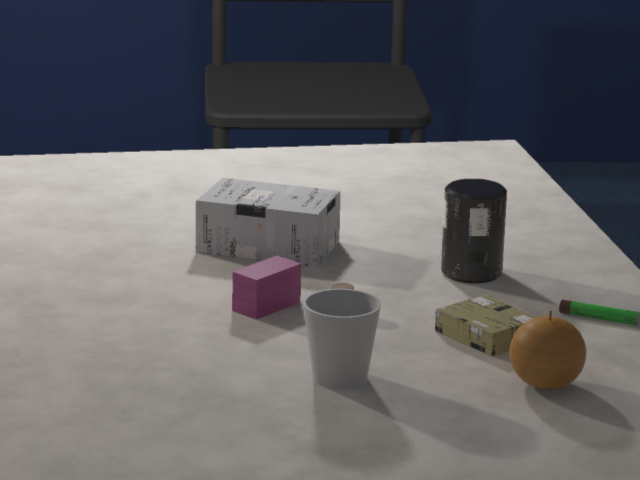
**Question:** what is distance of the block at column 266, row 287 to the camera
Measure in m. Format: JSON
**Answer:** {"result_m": 2.05}

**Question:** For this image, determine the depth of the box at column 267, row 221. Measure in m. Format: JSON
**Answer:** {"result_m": 2.21}

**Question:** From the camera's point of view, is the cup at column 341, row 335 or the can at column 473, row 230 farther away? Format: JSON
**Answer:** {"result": "can"}

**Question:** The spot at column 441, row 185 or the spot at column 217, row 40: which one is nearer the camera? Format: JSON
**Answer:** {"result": "spot at column 441, row 185"}

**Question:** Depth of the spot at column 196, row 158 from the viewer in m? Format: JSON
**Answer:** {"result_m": 2.62}

